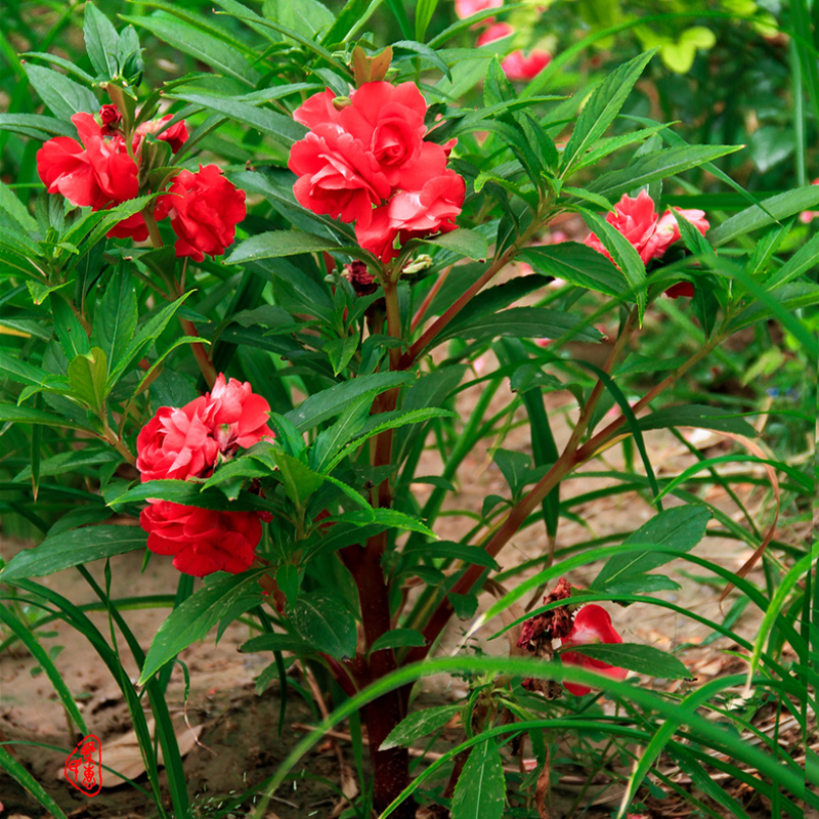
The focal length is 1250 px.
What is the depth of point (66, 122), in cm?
52.6
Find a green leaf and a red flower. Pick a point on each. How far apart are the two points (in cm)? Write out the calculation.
Green leaf: pixel (523, 326), depth ~ 54.2 cm
Red flower: pixel (647, 226), depth ~ 53.3 cm
Gap in the image plane ~ 6.7 cm
Depth gap = 54.2 - 53.3 = 0.9 cm
Total distance = sqrt(gap in the image plane**2 + depth gap**2) = sqrt(6.7**2 + 0.9**2) = 6.8 cm
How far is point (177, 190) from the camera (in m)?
0.52
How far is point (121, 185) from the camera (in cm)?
50.4
